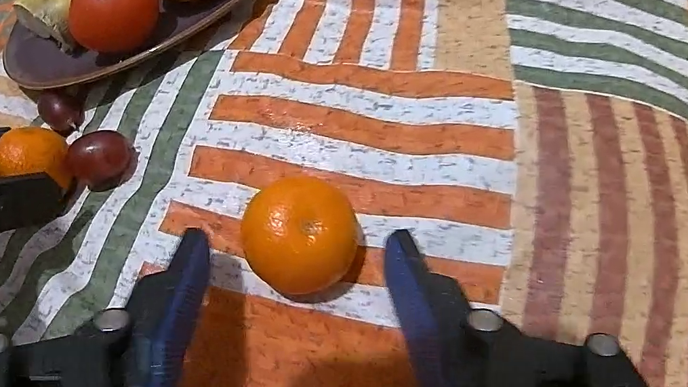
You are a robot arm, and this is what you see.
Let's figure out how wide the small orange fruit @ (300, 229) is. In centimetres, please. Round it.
3 centimetres

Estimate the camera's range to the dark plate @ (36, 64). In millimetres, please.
208 millimetres

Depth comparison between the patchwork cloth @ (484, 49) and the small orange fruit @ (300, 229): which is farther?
The patchwork cloth

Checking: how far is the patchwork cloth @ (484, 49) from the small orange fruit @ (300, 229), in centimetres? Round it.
12 centimetres

